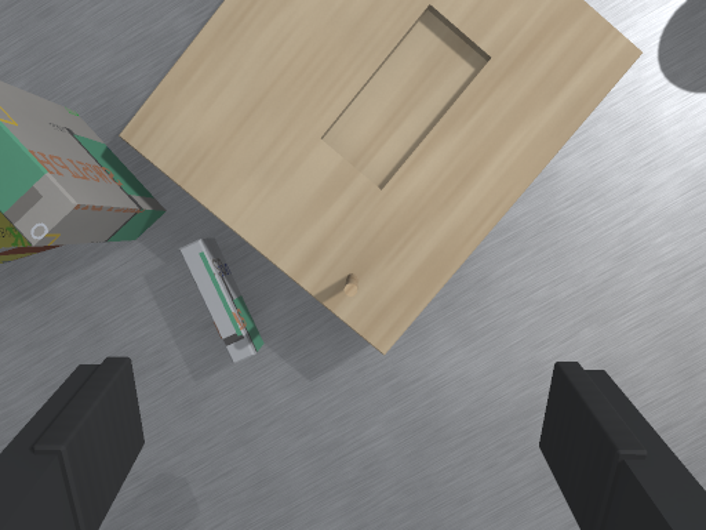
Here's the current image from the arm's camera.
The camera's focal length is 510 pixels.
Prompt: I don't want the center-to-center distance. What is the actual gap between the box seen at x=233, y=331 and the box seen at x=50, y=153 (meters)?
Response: 0.020

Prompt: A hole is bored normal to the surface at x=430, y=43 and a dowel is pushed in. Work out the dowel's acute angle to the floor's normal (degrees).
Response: 0

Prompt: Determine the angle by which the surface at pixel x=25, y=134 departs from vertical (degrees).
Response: 0

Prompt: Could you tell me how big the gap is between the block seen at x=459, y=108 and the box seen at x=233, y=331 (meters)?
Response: 0.013

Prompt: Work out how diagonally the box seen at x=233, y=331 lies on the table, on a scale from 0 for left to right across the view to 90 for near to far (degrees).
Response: 66

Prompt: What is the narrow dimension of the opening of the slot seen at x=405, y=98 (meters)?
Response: 0.030

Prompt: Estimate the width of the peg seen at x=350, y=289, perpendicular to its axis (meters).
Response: 0.004

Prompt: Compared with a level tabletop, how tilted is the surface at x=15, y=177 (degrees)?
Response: 0

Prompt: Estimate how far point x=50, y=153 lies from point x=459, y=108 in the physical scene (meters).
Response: 0.142

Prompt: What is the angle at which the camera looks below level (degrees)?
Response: 86

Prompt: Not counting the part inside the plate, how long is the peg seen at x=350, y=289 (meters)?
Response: 0.034

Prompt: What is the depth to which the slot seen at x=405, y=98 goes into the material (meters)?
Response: 0.005

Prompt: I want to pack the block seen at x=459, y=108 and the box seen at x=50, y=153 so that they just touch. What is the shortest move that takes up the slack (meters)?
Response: 0.014

